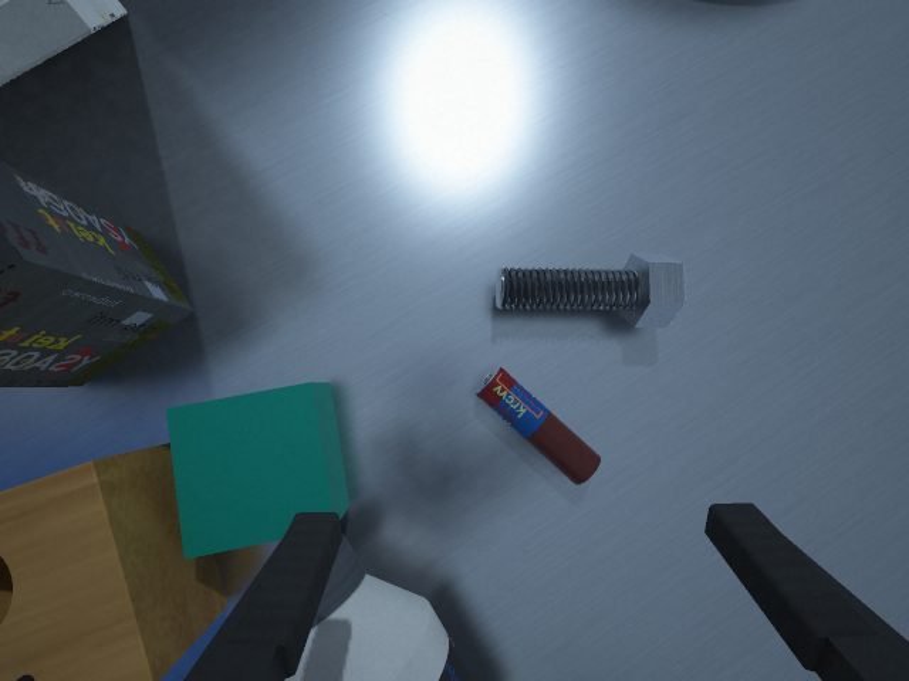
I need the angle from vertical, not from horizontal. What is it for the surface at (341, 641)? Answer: 51 deg
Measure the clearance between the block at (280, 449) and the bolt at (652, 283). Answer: 7.0cm
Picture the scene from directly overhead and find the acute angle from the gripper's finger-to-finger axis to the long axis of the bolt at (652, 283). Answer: 2 deg
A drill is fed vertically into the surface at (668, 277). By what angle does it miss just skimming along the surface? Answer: 90 deg
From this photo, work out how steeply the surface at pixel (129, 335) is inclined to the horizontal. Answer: 90 deg
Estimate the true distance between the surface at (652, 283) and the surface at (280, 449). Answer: 13.8cm
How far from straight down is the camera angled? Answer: 6 deg
